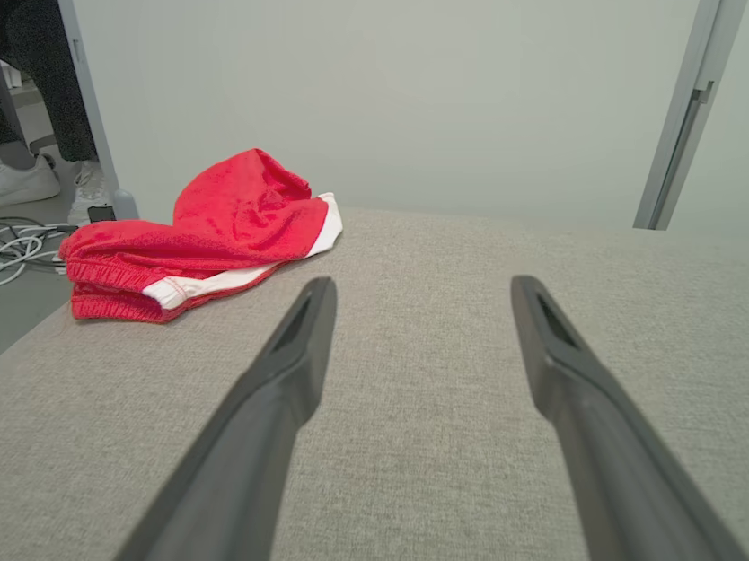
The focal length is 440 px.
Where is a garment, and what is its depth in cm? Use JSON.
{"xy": [148, 267], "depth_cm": 32.1}
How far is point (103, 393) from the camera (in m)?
0.248
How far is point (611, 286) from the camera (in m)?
0.360
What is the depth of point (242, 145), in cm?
74.0
